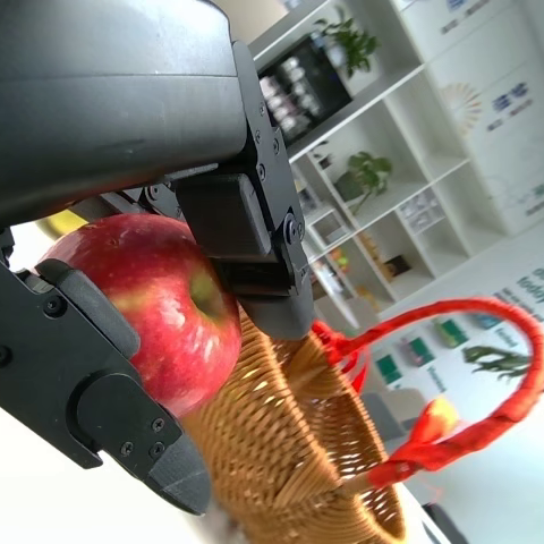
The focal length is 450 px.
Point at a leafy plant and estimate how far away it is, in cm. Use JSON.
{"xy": [368, 172], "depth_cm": 372.7}
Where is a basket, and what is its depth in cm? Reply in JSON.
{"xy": [303, 473], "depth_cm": 22.5}
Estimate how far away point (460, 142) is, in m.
3.45
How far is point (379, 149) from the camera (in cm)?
372.5
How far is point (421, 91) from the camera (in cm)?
341.2
